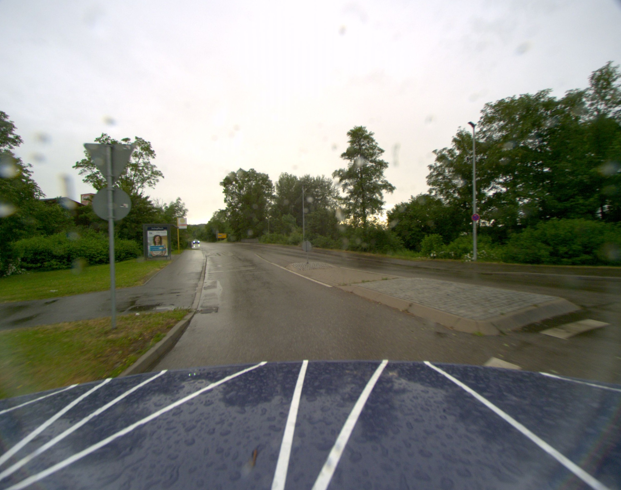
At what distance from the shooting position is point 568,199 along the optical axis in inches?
551

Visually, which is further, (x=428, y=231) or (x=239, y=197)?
(x=239, y=197)

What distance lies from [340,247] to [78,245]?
66.6 ft

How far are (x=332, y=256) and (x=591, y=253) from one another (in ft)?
47.0

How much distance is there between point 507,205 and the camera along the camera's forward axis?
1626cm

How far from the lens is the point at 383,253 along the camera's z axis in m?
18.7

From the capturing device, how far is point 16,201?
34.2 ft

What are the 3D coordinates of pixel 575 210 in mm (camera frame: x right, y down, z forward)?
(14450, -1883, 13170)

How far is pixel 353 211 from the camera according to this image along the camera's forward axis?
2130 cm

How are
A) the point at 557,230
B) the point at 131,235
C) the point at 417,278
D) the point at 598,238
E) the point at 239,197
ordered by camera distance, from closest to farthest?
1. the point at 417,278
2. the point at 598,238
3. the point at 557,230
4. the point at 131,235
5. the point at 239,197

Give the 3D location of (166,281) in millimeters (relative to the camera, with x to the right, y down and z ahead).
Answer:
(-5888, 1502, 9548)

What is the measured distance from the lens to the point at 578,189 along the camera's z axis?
13514 mm

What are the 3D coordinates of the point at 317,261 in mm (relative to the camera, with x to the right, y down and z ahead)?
(436, 1127, 15791)

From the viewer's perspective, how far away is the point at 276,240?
41.9 m

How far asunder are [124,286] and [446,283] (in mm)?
11744

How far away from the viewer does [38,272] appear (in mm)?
13603

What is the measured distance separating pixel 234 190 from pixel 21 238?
51290mm

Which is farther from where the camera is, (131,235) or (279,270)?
(131,235)

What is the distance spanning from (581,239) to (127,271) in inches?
864

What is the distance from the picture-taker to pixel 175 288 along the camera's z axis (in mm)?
8782

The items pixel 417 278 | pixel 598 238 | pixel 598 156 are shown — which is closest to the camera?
pixel 417 278

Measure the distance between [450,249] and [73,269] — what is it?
81.5 ft

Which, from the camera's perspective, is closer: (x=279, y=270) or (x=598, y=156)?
(x=279, y=270)
